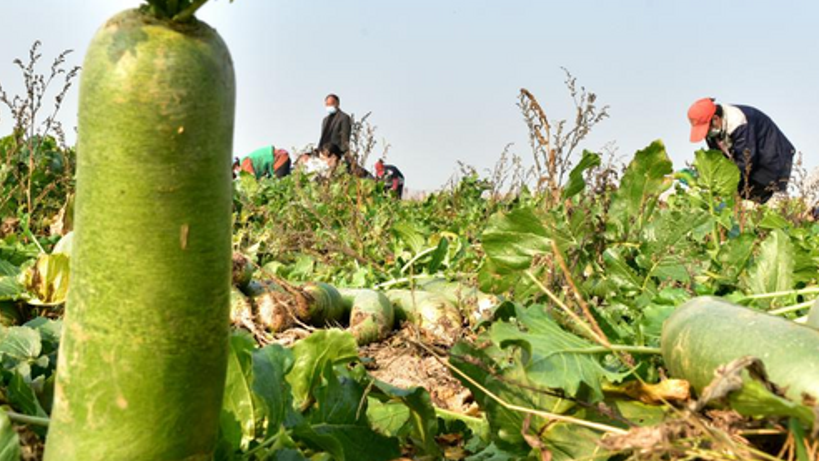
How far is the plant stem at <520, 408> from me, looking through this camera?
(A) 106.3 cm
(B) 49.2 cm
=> A
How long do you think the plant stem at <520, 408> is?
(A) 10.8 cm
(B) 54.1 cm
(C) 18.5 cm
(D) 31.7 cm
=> C
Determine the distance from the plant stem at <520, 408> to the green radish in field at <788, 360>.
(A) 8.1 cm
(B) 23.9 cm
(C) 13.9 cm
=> B
